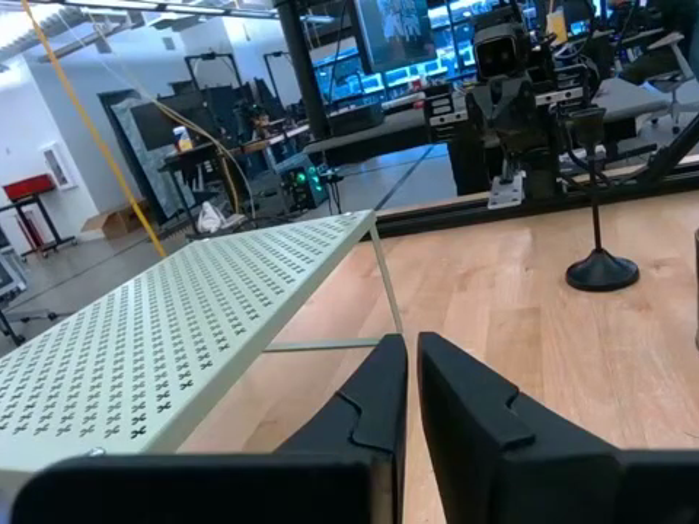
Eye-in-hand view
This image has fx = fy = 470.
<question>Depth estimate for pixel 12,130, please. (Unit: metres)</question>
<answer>Roughly 4.386 metres.</answer>
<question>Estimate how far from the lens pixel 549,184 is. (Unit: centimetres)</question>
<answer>Roughly 69.2 centimetres.</answer>
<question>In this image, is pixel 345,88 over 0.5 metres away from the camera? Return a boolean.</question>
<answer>True</answer>
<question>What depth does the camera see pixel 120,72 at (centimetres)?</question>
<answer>Roughly 425.7 centimetres.</answer>
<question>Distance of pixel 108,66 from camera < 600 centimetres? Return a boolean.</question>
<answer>True</answer>
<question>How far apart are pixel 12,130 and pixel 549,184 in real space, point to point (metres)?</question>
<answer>Roughly 5.133 metres.</answer>
